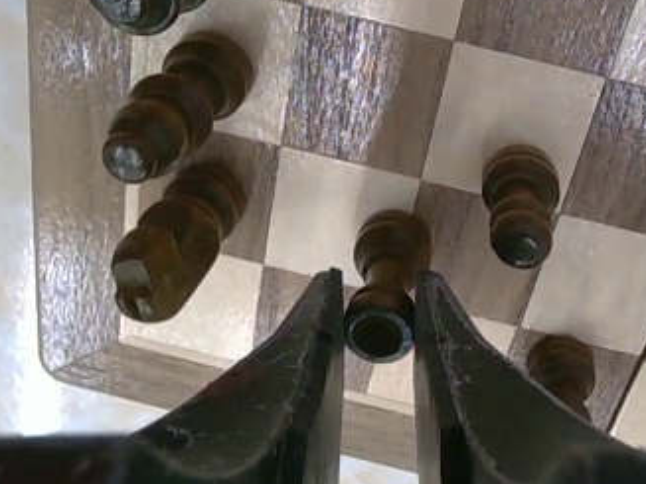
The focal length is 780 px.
Determine whether pixel <52, 24> is positioned at a distance of less than 8.8 cm from the camera. (Y/N)
N
Range to pixel <599, 34>?
About 13.6 cm
How far is pixel <421, 232> away from pixel <506, 105>?
About 3.3 cm
Depth comparison between pixel <562, 441> and pixel <360, 214>: which is farther?
Pixel <360, 214>
What is the depth value of pixel <506, 105>?
About 14.7 cm
How much is the distance from pixel <52, 24> to pixel <599, 34>?
About 10.8 cm
